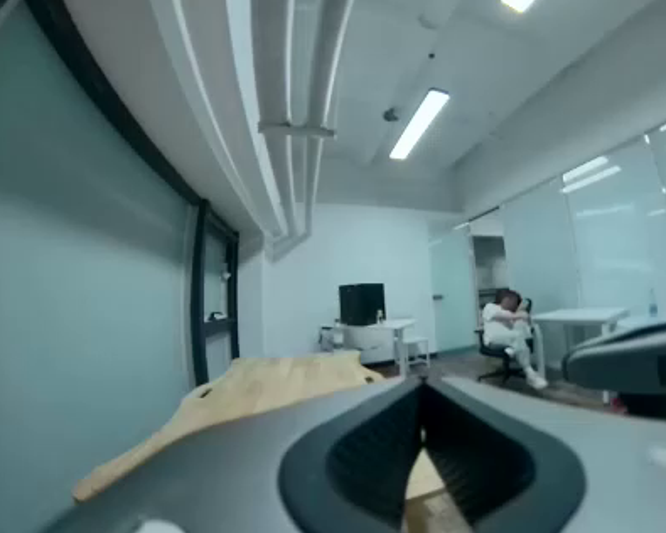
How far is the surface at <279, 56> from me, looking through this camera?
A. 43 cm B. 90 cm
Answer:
B. 90 cm
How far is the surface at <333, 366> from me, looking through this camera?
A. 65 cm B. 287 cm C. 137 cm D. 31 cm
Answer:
C. 137 cm
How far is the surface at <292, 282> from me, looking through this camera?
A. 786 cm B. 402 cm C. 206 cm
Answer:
B. 402 cm
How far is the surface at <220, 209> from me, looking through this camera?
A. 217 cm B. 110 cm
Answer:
A. 217 cm
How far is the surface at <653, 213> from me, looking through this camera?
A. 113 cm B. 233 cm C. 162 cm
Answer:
A. 113 cm
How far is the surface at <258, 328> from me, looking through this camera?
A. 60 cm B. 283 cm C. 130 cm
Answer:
B. 283 cm
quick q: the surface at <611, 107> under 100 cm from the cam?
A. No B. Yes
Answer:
A. No
